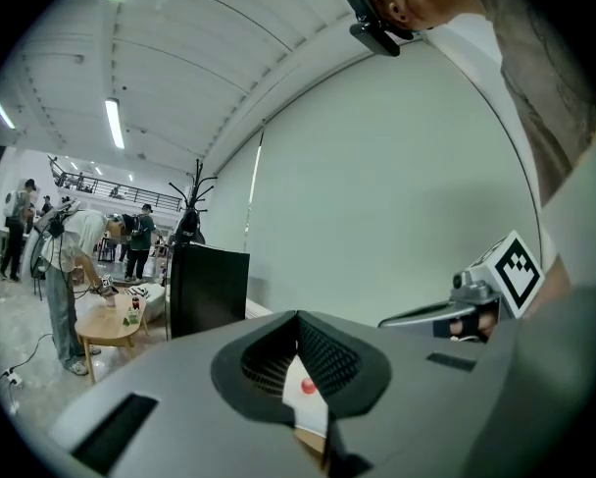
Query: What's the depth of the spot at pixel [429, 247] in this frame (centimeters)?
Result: Depth: 42.6 cm.
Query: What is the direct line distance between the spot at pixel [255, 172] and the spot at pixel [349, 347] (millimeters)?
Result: Around 1500 mm, point to point.
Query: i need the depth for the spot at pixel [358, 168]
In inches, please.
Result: Roughly 25.6 in from the viewpoint.
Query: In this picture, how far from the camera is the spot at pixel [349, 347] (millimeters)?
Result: The depth is 56 mm.
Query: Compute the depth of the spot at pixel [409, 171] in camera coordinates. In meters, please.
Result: The depth is 0.495 m.
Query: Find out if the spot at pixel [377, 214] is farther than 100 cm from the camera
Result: No
